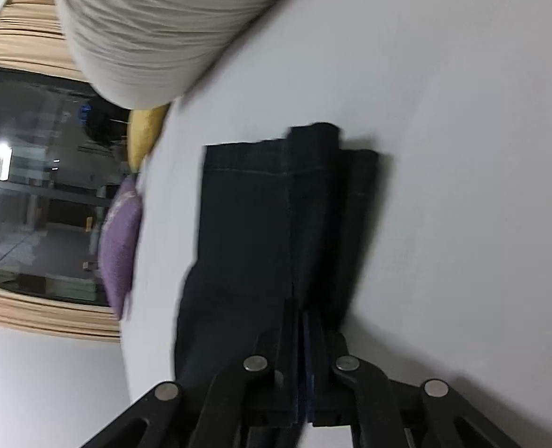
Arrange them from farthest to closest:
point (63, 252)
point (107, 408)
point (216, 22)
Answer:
point (63, 252)
point (107, 408)
point (216, 22)

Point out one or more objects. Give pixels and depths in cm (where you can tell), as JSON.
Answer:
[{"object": "dark window", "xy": [29, 197]}, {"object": "pillow", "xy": [166, 4], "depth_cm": 24.3}, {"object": "yellow cushion", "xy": [146, 131], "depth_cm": 87.5}, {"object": "pants", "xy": [269, 229]}]

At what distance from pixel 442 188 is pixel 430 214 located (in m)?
0.01

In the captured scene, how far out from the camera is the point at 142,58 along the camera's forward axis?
1.160 feet

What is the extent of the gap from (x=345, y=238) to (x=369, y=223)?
1.4 cm

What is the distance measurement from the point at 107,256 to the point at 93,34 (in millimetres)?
766

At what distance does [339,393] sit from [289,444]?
10.6cm

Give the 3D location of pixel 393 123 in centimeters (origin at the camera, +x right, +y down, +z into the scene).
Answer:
(5.7, -5.0, 12.9)

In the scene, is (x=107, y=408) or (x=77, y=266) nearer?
(x=107, y=408)

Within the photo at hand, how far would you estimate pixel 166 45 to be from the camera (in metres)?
0.34

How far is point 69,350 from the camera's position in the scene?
1.63 meters

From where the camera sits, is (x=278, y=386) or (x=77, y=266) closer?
(x=278, y=386)

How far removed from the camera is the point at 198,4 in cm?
25.7

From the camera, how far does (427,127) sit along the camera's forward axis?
0.11 m

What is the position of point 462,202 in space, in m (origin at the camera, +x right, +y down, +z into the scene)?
(0.070, -0.008, 0.094)

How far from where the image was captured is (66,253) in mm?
2779

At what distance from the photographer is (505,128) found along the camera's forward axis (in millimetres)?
80

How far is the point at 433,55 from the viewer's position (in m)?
0.11
